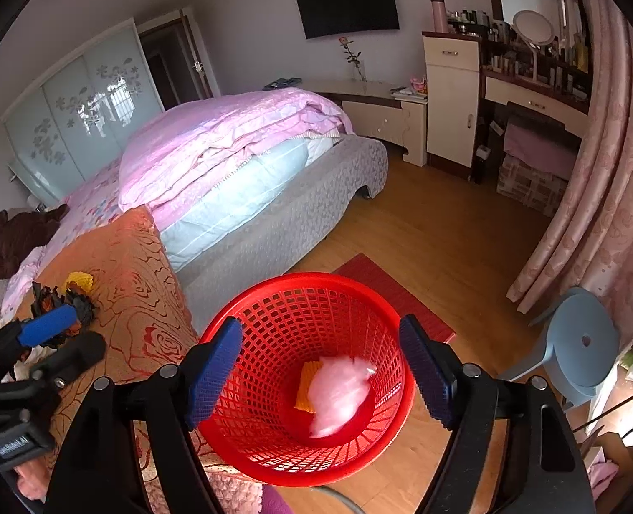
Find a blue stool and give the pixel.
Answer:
(582, 344)

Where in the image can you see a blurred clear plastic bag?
(338, 392)

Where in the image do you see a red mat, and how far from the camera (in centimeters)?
(390, 289), 44.1 centimeters

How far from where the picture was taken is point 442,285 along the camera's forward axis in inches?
32.18

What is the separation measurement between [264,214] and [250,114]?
35.2 centimetres

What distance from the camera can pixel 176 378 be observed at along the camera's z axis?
0.219ft

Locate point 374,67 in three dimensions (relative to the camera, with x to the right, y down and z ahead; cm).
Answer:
(41.2, -136.7, 145.2)

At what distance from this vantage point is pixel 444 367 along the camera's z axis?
73 millimetres

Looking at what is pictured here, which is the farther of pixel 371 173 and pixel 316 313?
pixel 371 173

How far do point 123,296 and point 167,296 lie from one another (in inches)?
3.66

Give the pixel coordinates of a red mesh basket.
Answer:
(256, 315)

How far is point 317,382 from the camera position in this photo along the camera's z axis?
309mm

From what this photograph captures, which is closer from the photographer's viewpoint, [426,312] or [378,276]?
[426,312]

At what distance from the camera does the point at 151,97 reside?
7.993 ft

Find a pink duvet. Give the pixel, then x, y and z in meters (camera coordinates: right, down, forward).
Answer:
(235,139), at (-0.262, -0.377, 0.740)

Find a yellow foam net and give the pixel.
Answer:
(304, 388)

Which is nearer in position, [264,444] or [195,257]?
[264,444]

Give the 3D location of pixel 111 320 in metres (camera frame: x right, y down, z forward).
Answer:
(-0.227, 0.070, 0.211)

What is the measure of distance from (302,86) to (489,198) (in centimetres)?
171.3

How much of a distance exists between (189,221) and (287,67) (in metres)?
2.270

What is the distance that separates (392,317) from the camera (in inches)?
8.35

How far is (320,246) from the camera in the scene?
3.473ft

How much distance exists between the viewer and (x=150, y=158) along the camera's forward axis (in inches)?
25.95
